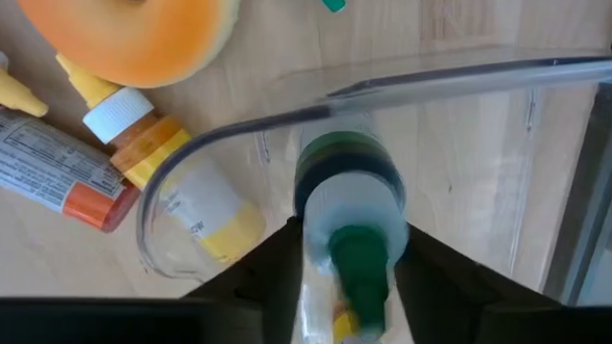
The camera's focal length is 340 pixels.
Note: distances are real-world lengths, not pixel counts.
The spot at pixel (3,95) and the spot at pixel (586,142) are 11.5 inches apart.
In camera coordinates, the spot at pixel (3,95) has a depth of 5.8 inches.
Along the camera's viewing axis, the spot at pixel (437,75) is 6.5 inches out.
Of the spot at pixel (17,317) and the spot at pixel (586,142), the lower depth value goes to the spot at pixel (17,317).
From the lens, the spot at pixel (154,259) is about 8.5 inches away.
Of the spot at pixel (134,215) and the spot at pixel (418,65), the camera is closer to the spot at pixel (418,65).
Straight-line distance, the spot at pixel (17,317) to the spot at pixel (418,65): 6.6 inches.
